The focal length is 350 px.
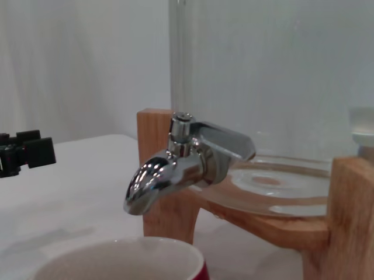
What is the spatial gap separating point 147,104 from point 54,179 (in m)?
0.229

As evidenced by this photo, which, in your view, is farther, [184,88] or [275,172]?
[275,172]

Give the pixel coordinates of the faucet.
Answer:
(175,167)

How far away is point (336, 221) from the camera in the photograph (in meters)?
0.194

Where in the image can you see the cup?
[117, 260]

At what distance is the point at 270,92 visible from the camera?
0.252 metres

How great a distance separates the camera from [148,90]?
0.660m

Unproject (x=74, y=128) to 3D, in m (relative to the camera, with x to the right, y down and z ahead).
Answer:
(-0.291, -0.034, 0.890)

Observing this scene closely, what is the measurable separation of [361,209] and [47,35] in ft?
2.848

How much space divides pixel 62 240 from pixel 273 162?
23.6cm

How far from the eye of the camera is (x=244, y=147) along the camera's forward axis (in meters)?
0.161

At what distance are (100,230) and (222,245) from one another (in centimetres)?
13.5

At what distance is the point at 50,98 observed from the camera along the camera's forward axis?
935 millimetres

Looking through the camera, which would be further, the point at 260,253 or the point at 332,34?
the point at 260,253

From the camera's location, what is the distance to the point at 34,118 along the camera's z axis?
1037 millimetres

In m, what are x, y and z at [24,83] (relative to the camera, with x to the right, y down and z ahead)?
(-0.477, -0.167, 1.022)

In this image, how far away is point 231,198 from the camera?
0.745ft

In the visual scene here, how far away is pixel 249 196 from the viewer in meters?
0.229
